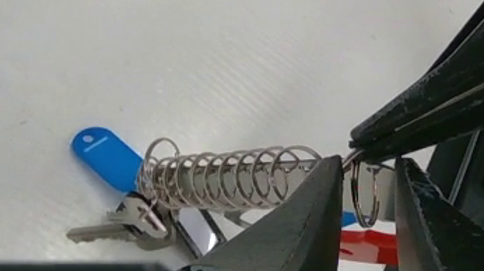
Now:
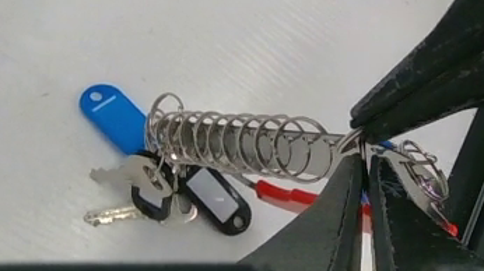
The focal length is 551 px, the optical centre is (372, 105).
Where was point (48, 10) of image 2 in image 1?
[28, 40]
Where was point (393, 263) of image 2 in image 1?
on the gripper
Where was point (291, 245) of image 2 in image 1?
on the gripper
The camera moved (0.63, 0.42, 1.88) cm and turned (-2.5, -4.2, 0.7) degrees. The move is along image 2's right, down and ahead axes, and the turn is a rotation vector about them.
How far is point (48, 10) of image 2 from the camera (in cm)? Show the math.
Match in image 1: (28, 40)
Lens distortion: too large to triangulate
Depth ≈ 29.2 cm
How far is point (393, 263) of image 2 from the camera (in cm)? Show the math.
Match in image 1: it moves with the camera, so can't triangulate
Depth ≈ 7.8 cm
